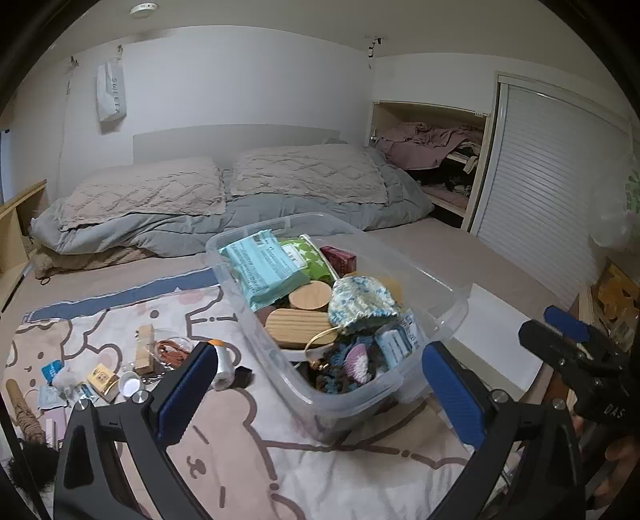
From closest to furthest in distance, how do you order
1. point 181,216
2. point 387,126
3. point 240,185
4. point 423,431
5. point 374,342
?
point 374,342, point 423,431, point 181,216, point 240,185, point 387,126

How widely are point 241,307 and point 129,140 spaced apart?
1130mm

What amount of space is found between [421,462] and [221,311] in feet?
1.59

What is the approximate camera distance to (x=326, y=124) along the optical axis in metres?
1.23

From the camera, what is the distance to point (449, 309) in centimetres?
29.7

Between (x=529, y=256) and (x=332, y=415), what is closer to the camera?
(x=332, y=415)

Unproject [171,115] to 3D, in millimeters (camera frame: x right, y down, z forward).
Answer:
(-678, -734, 808)

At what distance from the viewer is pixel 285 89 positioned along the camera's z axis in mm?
1009

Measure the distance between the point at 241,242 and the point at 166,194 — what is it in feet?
1.69

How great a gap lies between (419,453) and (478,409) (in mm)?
317

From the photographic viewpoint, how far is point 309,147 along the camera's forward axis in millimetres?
1045

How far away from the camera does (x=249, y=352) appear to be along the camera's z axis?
43.3 centimetres

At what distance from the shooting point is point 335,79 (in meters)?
1.08

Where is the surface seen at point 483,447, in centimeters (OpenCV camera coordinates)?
(4.5, 4.7, 4.3)

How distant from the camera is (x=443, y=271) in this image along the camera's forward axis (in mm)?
747

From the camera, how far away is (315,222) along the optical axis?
0.51 meters

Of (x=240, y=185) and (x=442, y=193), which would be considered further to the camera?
(x=442, y=193)
